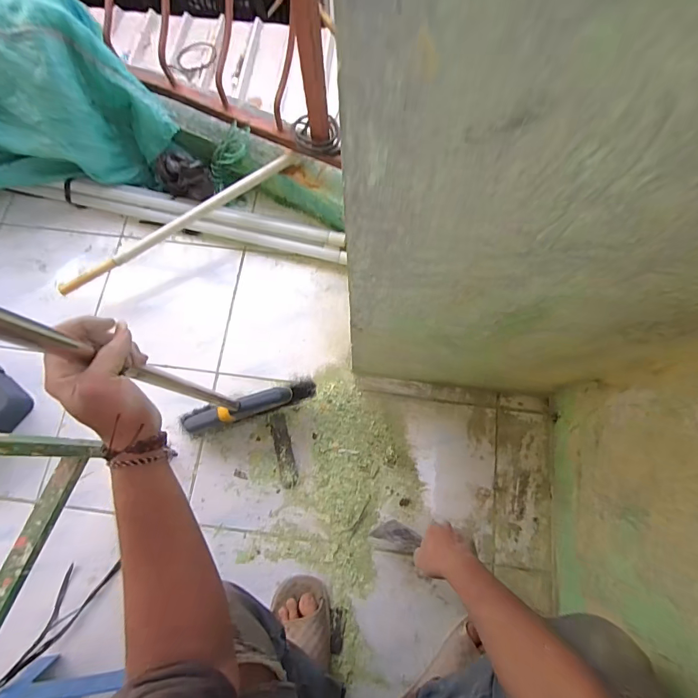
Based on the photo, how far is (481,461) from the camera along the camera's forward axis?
788 millimetres

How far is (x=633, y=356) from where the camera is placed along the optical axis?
57.3 cm

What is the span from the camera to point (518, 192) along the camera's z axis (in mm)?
226

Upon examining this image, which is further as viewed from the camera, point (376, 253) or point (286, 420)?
point (286, 420)

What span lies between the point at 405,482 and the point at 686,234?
2.103ft

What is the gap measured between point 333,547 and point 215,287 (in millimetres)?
623

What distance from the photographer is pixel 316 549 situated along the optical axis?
2.474ft

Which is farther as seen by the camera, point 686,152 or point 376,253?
point 376,253

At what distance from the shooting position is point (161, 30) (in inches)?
29.95

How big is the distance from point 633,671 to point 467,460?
0.41 m

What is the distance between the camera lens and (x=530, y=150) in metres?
0.20

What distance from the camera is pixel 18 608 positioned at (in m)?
0.69

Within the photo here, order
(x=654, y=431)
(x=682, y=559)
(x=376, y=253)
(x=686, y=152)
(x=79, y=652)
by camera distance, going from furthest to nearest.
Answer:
1. (x=79, y=652)
2. (x=654, y=431)
3. (x=682, y=559)
4. (x=376, y=253)
5. (x=686, y=152)

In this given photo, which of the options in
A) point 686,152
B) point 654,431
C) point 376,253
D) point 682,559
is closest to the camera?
point 686,152

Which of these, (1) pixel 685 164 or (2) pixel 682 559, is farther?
(2) pixel 682 559

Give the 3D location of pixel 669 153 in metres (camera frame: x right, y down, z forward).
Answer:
(0.159, -0.097, 0.189)

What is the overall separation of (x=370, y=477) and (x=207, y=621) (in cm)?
47.6

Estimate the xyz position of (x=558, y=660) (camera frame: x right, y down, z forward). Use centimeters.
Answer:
(18.4, 27.4, 33.6)

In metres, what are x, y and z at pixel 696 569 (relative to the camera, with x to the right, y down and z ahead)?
(0.412, 0.261, 0.454)

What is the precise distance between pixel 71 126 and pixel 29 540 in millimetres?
786

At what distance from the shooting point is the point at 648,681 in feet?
1.26

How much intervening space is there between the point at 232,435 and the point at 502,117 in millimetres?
750

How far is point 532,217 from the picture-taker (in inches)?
9.77
